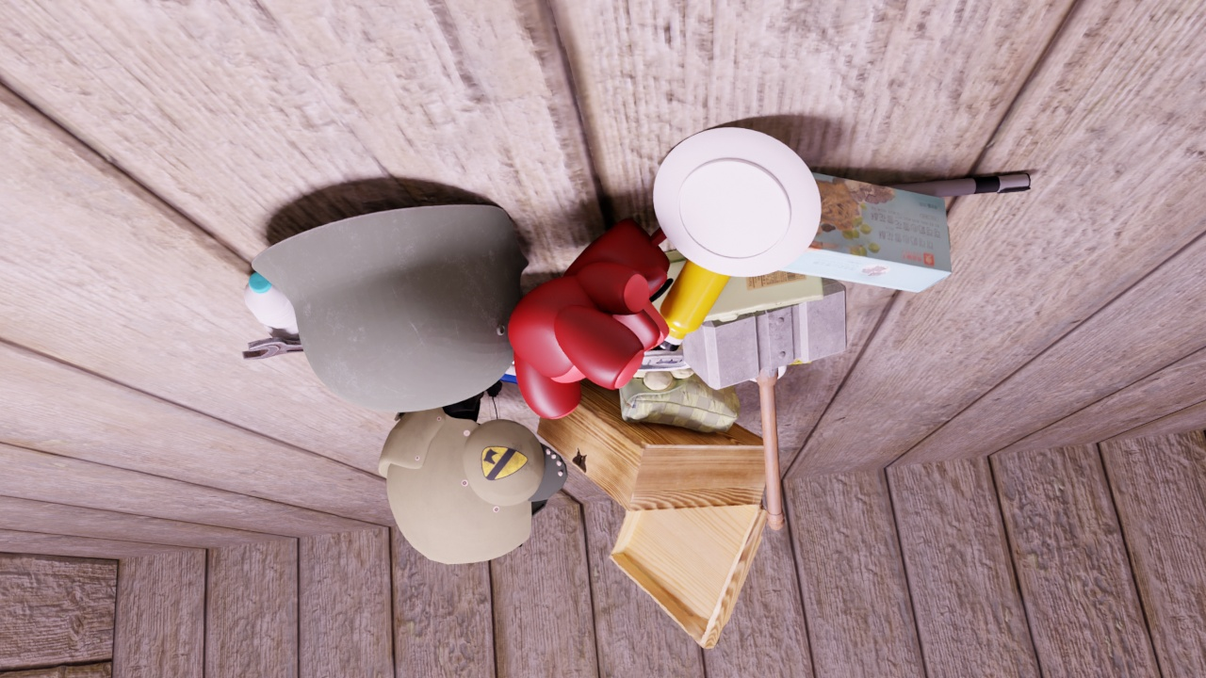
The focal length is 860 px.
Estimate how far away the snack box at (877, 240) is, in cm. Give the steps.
Edges: (810, 244), (951, 270)
True span across the line of sight: about 12.6 cm
Span in pixels = sqrt((951 - 810)^2 + (270 - 244)^2) = 143 px
Distance from the camera = focal length * true span / span in pixels = 860 * 12.6 / 143 = 75.8 cm
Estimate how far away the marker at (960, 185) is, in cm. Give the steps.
Edges: (895, 188), (1030, 175)
True span across the line of sight: about 12.4 cm
Span in pixels = sqrt((1030 - 895)^2 + (188 - 175)^2) = 136 px
Distance from the camera = focal length * true span / span in pixels = 860 * 12.4 / 136 = 78.4 cm
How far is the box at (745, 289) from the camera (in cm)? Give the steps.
Edges: (668, 271), (822, 298)
True span across the line of sight: about 15.9 cm
Span in pixels = sqrt((822 - 668)^2 + (298 - 271)^2) = 156 px
Distance from the camera = focal length * true span / span in pixels = 860 * 15.9 / 156 = 87.7 cm
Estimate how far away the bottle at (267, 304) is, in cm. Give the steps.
Edges: (246, 286), (298, 331)
True span across the line of sight: about 6.8 cm
Span in pixels = sqrt((298 - 246)^2 + (331 - 286)^2) = 69 px
Distance from the camera = focal length * true span / span in pixels = 860 * 6.8 / 69 = 84.8 cm
